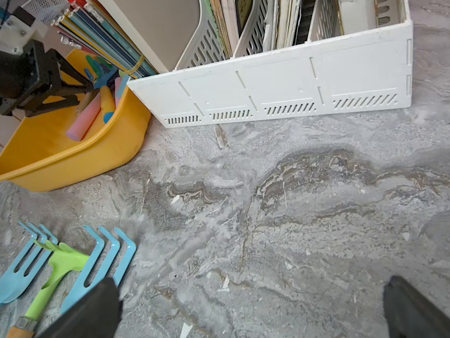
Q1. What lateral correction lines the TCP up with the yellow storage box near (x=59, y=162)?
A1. Left by 270mm

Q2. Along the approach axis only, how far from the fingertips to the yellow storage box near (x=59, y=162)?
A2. Approx. 260mm

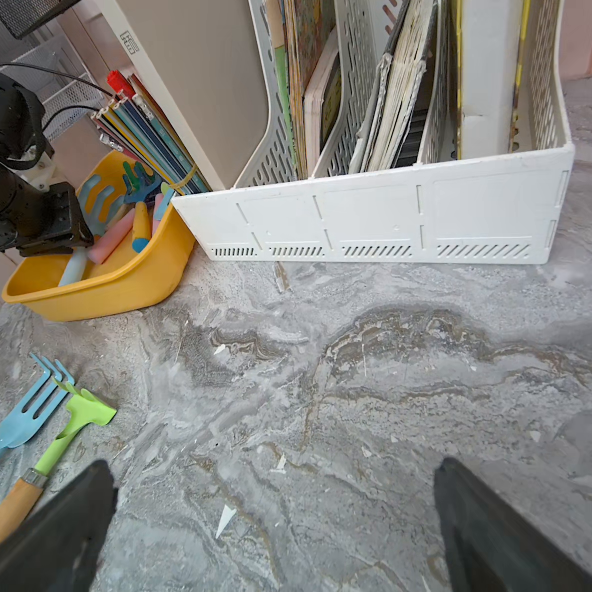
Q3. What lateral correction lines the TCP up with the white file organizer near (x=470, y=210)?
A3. Right by 139mm

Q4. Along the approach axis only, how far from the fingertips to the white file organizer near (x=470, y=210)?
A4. Approx. 179mm

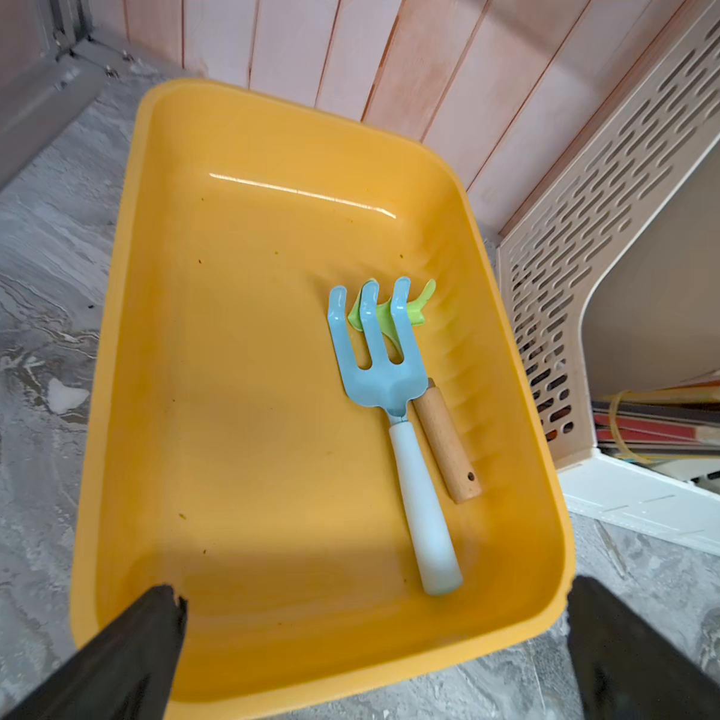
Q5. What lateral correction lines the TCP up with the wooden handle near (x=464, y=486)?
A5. Right by 63mm

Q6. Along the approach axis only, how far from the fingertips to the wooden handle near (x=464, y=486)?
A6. Approx. 150mm

